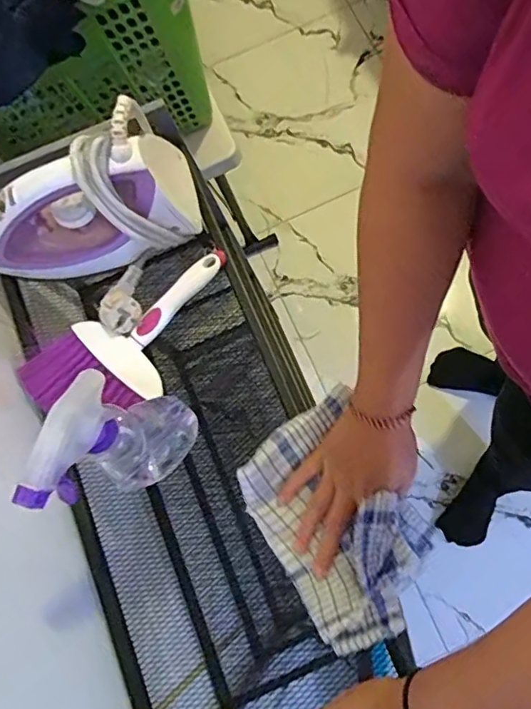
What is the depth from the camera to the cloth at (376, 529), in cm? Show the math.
Edges: (279, 426), (402, 632)
Actual size parallel to the image plane ≈ 21.6 cm
Size in the image = √((402 − 279)² + (632 − 426)²) = 240 px
Focal length ≈ 550 px
Depth = focal length × actual size ÷ size in the image = 550 × 21.6 ÷ 240 = 49.5 cm
